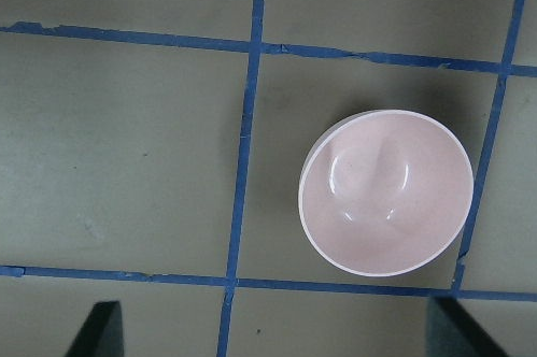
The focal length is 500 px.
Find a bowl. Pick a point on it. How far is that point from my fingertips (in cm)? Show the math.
Where the fingertips would meet: pixel (271, 313), depth ≈ 16.0 cm
Bowl: pixel (385, 190), depth ≈ 48.5 cm
Forward = object depth - fingertip depth = 48.5 - 16.0 = 32.5 cm
Right of the fingertips ≈ 13.3 cm
Down from the fingertips ≈ 0.3 cm
Total distance = √(forward² + right² + down²) = √(32.5² + 13.3² + 0.3²) = 35.1 cm
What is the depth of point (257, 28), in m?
0.445
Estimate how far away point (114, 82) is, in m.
0.450
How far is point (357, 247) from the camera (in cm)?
45.8
